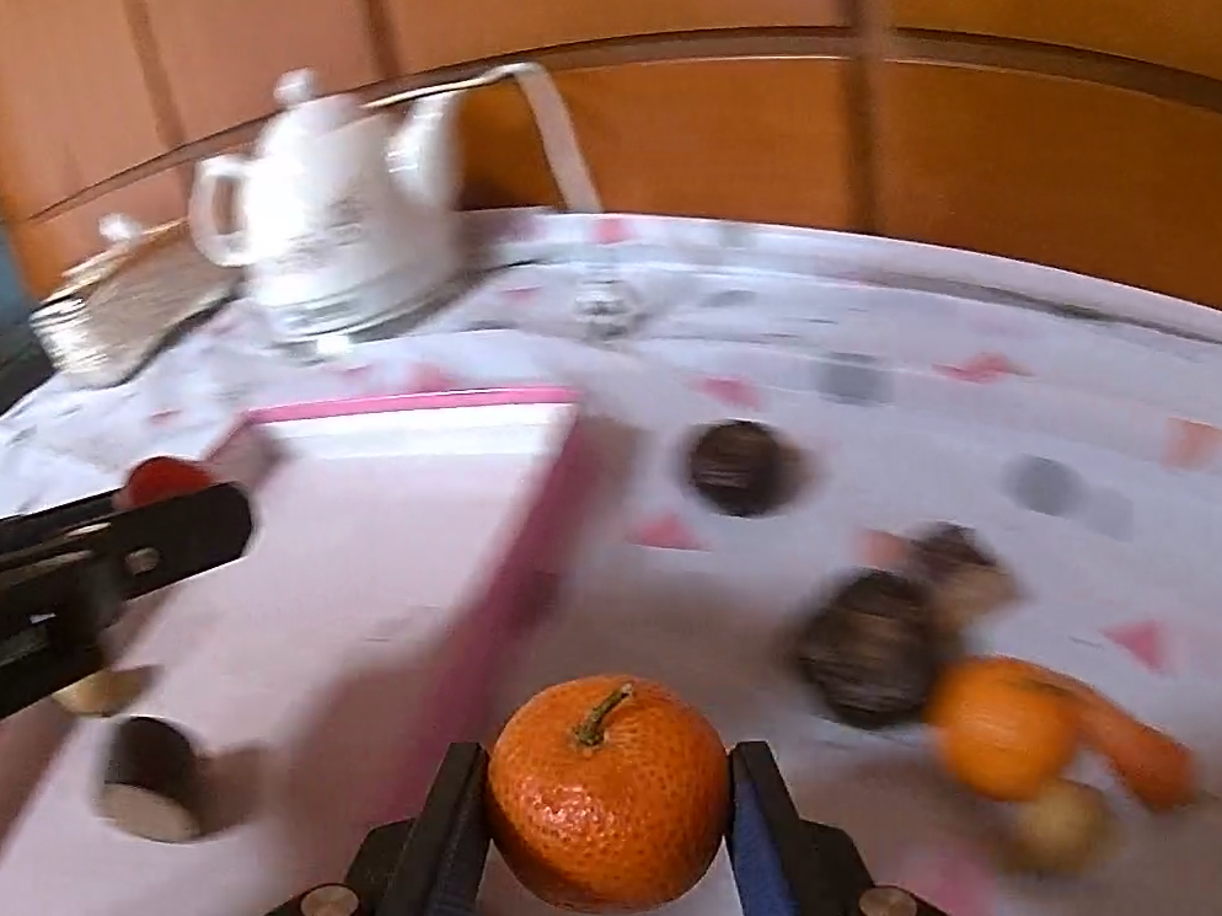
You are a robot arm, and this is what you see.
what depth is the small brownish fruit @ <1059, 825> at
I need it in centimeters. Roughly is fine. 16 centimeters
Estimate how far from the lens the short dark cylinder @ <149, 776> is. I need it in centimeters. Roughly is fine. 19 centimeters
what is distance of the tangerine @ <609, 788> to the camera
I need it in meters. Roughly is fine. 0.10 meters
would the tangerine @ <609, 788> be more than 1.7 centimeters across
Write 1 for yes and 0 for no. 1
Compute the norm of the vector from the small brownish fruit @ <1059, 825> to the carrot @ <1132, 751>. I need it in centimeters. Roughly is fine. 4 centimeters
